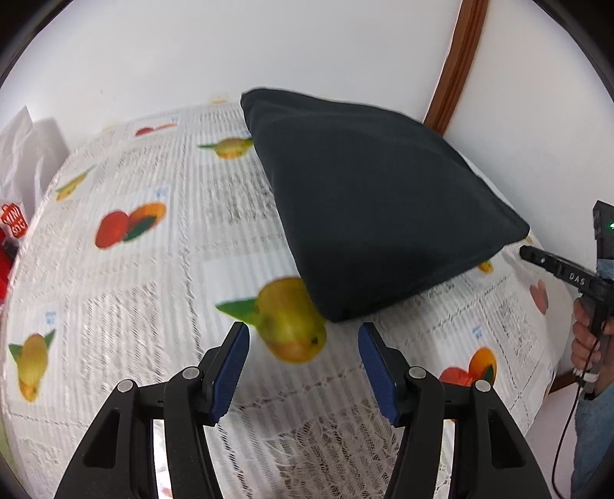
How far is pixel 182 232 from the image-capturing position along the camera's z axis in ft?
0.589

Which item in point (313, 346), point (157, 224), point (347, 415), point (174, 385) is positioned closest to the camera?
point (174, 385)

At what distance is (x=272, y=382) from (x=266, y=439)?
35 mm

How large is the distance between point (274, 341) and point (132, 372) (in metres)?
0.098

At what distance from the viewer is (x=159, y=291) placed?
0.147 meters

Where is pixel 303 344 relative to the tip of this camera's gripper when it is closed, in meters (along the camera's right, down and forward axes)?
(0.000, 0.014, 0.012)

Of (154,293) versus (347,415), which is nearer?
(347,415)

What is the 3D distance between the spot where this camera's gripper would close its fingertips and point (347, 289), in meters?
0.037

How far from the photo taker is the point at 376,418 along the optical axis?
0.120 metres

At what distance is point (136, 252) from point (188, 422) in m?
0.164

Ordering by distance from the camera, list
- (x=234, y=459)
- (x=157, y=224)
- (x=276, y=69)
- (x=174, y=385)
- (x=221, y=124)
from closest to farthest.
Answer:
(x=174, y=385) → (x=234, y=459) → (x=157, y=224) → (x=221, y=124) → (x=276, y=69)

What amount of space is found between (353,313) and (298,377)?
5.3 centimetres

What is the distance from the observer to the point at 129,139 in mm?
269

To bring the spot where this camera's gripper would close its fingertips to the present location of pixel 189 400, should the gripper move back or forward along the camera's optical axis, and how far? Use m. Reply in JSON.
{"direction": "back", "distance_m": 0.071}

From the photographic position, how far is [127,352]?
11.7 cm

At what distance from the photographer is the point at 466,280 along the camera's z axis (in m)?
0.199

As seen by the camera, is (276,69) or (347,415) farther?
(276,69)

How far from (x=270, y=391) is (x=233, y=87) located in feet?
1.689

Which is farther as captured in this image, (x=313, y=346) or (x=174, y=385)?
(x=313, y=346)

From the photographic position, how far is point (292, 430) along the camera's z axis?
0.364ft

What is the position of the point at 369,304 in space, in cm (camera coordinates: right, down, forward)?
(4.2, 2.4, 14.7)

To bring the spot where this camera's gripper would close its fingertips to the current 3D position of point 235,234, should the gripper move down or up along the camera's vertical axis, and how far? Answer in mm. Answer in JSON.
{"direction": "up", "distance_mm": 61}

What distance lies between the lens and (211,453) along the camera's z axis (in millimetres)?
95

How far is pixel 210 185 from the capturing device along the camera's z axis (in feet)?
0.720

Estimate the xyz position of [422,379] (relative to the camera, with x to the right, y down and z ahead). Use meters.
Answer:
(0.042, 0.039, 0.069)

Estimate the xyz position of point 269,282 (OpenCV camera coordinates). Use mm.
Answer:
(-24, 11, 166)

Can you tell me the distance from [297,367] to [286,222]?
3.83 inches
